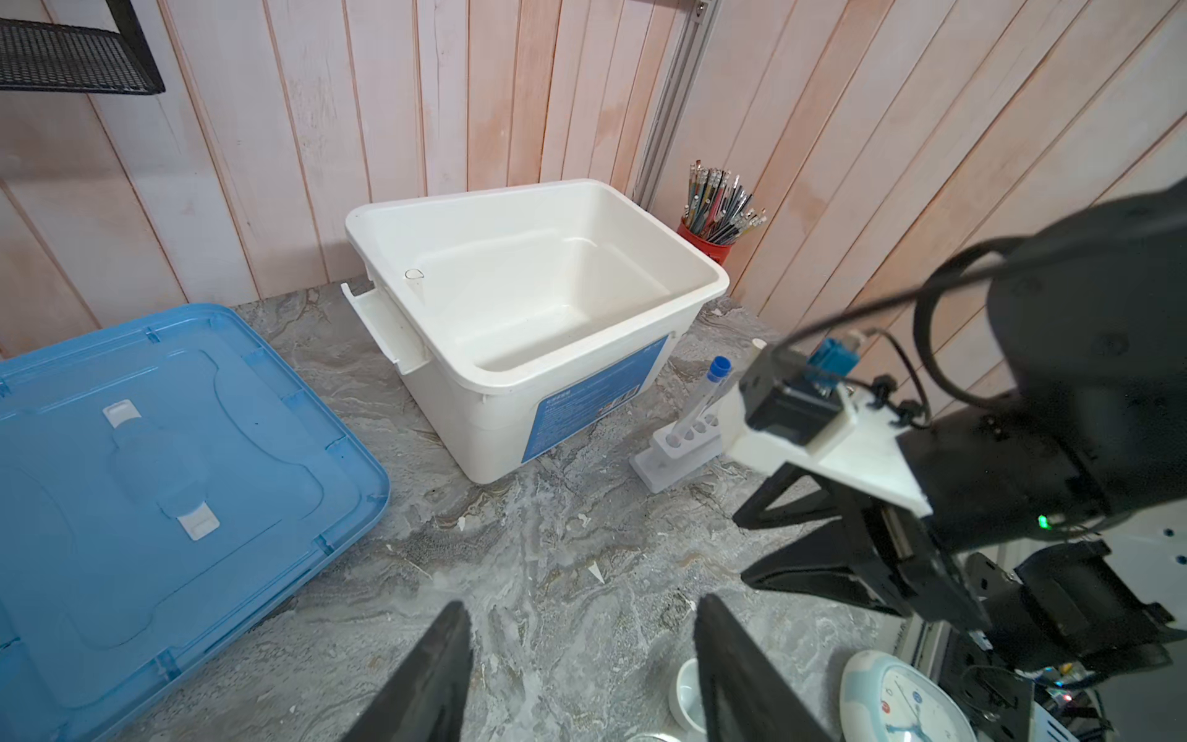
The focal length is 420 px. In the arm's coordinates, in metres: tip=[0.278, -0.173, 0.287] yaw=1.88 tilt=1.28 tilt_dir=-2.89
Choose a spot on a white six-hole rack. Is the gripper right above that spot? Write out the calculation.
White six-hole rack: pixel (674, 453)
Spot straight below the gripper: below the picture
Gap right in the picture ≈ 0.150 m
Gap up in the picture ≈ 0.231 m
Picture right, in the arm's axes = (cos(yaw), sin(yaw)) = (cos(1.88), sin(1.88)) = (-0.304, 0.953)
Picture up, in the arm's axes = (-sin(yaw), cos(yaw)) = (-0.953, -0.304)
Move = gap right * picture right + gap up * picture up = 0.150 * (-0.304, 0.953) + 0.231 * (-0.953, -0.304) = (-0.266, 0.073) m
Goal = tip + move = (0.278, -0.173) + (-0.266, 0.073) = (0.012, -0.100) m
Length of the move = sqrt((-0.266)^2 + 0.073^2) = 0.276 m
Lined up (within 0.02 m)? 0.276 >= 0.02, so no
